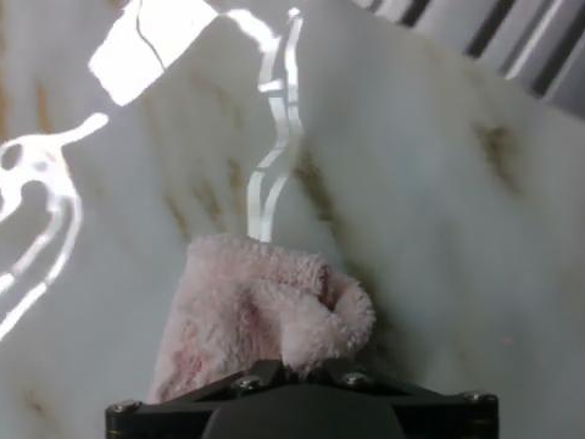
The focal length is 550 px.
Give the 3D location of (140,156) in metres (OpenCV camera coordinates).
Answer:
(-0.083, -0.034, 0.304)

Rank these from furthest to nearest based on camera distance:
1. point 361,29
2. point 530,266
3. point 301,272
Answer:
1. point 361,29
2. point 530,266
3. point 301,272

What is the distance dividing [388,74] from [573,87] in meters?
0.095

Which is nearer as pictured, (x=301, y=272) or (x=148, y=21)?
(x=301, y=272)

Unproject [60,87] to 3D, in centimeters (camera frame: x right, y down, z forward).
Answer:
(-12.9, -7.4, 31.3)

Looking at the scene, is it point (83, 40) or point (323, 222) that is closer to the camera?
point (323, 222)

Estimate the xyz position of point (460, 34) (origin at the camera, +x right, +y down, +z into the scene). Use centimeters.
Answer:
(8.9, -9.8, 28.9)

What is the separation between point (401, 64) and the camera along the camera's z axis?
0.952 ft

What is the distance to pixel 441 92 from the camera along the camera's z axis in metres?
0.286

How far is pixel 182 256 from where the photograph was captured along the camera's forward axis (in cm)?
29.6

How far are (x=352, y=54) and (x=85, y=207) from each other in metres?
0.167

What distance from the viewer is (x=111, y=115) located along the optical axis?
30.8 centimetres

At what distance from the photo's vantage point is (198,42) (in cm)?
30.5

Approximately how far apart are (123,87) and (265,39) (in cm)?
8.3

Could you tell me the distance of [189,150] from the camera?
301mm

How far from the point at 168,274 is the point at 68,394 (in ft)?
0.267

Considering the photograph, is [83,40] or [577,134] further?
[83,40]

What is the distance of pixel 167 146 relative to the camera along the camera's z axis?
30.2 cm

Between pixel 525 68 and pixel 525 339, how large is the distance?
13.9 cm

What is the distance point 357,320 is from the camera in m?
0.200

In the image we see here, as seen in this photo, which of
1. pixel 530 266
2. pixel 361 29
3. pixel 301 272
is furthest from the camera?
pixel 361 29

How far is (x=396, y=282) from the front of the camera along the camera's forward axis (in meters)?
0.281

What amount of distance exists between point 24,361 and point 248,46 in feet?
0.679
